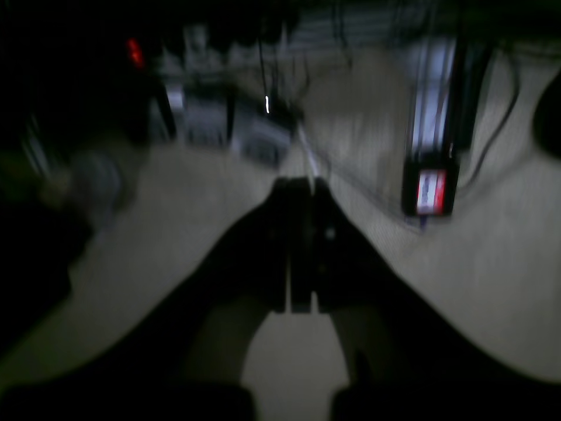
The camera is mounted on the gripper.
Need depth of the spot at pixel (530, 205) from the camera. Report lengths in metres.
0.714 m.
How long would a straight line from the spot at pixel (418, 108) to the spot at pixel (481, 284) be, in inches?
21.0 in.
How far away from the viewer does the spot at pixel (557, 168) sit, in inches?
25.9 in.
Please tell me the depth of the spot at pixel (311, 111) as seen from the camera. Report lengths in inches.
27.5 in.
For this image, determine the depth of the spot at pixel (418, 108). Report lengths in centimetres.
59.7 cm.
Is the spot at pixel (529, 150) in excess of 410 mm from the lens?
Yes.
